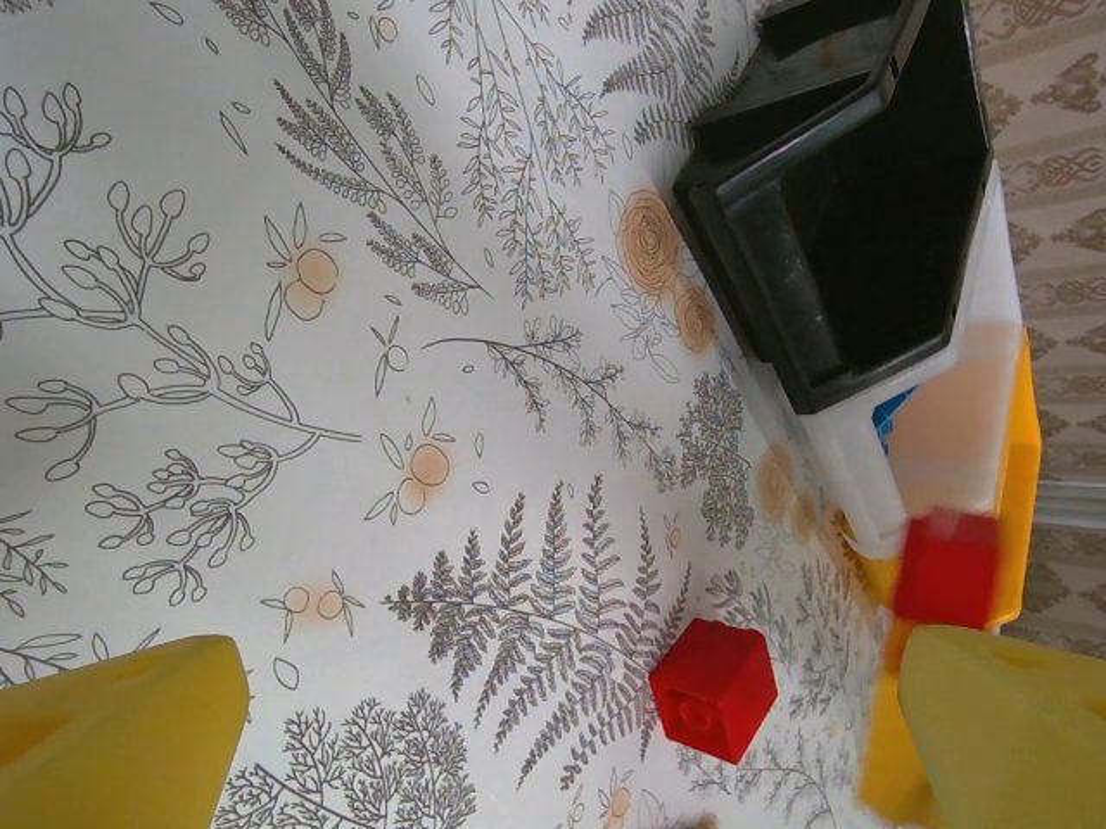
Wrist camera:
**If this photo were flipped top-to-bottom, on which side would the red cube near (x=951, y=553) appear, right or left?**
right

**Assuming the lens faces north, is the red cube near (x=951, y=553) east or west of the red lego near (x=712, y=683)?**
east

